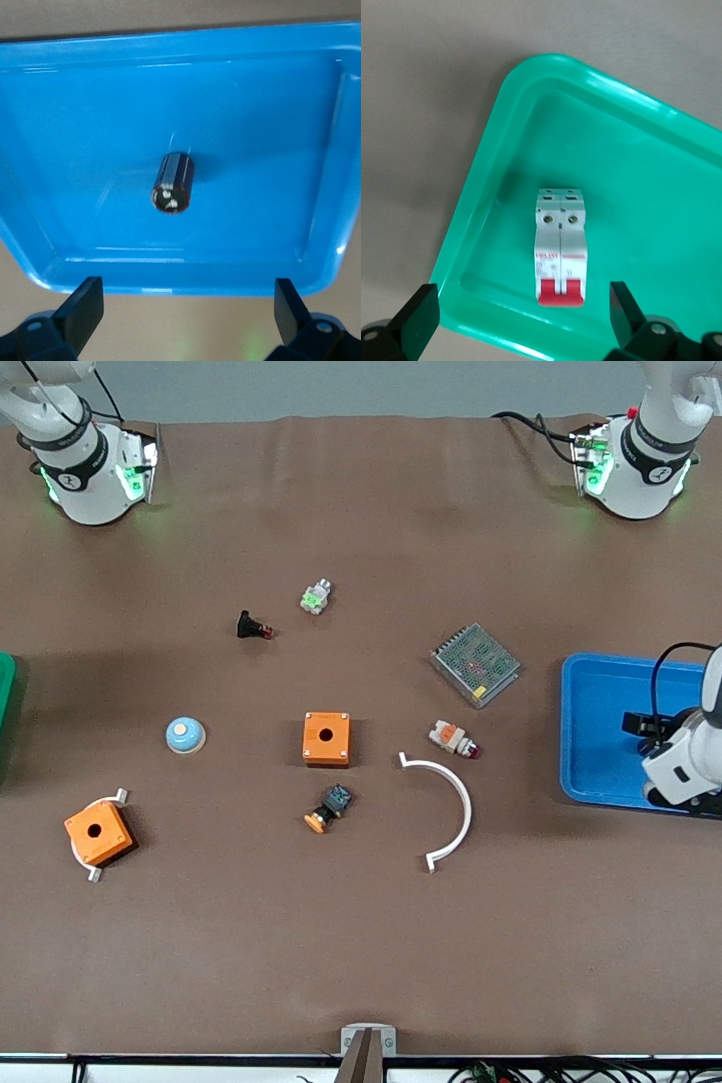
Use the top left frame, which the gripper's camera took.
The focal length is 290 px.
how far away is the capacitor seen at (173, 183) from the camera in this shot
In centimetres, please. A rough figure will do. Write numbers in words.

twenty-one centimetres

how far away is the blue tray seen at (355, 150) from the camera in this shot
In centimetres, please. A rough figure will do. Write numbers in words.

twenty centimetres

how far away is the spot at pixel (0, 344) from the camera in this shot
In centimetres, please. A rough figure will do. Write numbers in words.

eleven centimetres

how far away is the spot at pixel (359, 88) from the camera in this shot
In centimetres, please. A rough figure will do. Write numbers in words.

nineteen centimetres

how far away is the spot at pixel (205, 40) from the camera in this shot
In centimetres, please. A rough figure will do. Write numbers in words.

seventeen centimetres

